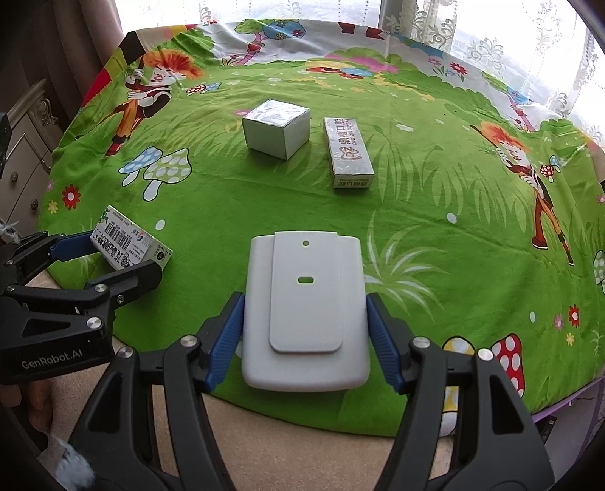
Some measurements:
At which pixel can you see a silver box, and how far away, in mm? -> x=276, y=128, 163mm
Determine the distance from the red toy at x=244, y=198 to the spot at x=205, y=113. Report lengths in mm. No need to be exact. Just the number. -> Not visible.
Find a white plastic case. Give the pixel, then the depth in mm. -> x=305, y=314, 100mm
Camera distance of the spot at x=430, y=153? Report lengths in mm. No need to be exact. Just the number. -> 202
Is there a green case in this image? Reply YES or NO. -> NO.
Would you say the tabletop at x=435, y=181 lies more than 80mm from where the camera is? Reply YES or NO. -> YES.
